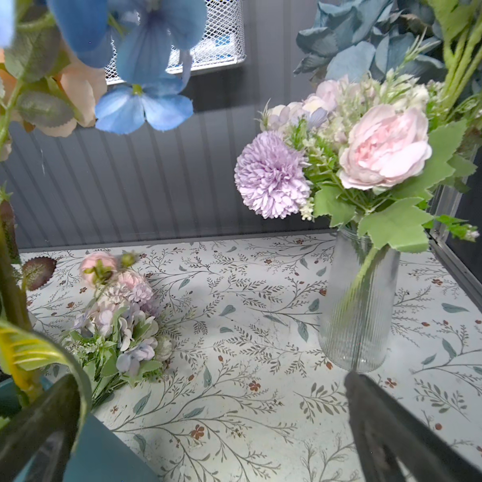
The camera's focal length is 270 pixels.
<question>If x were measured rightward from the left edge, which of the blue vase and the image centre would have the higher x, the object or the centre?
1. the object
2. the centre</question>
<answer>2. the centre</answer>
<question>To slide the blue vase to the nearest side edge of the photo, which way should it move, left or right?
1. left
2. right</question>
<answer>1. left</answer>
